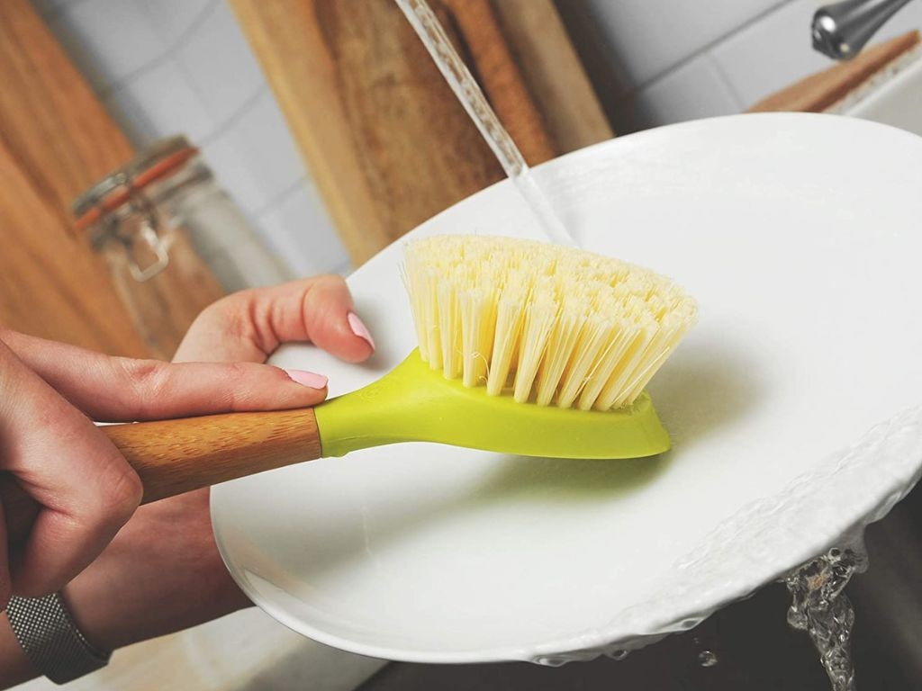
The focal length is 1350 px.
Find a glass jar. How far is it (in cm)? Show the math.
Location: (170, 239)
Edge pixels: (124, 166), (209, 302)
Span in the image = √((209 − 124)² + (302 − 166)²) = 160 px
True span ≈ 10.1 cm
Depth = focal length × true span / span in the image = 1350 × 10.1 / 160 = 85.2 cm
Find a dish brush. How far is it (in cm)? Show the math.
Location: (467, 369)
Edge pixels: (131, 461), (693, 309)
Span in the image = √((693 − 131)² + (461 − 309)²) = 582 px
True span ≈ 19.1 cm
Depth = focal length × true span / span in the image = 1350 × 19.1 / 582 = 44.3 cm
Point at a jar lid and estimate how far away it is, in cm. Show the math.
Location: (131, 179)
Edge pixels: (76, 217), (188, 140)
Span in the image = √((188 − 76)² + (217 − 140)²) = 136 px
True span ≈ 8.0 cm
Depth = focal length × true span / span in the image = 1350 × 8.0 / 136 = 79.4 cm
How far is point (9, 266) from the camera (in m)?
1.01
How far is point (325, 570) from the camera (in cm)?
44.7
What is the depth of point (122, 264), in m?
0.83
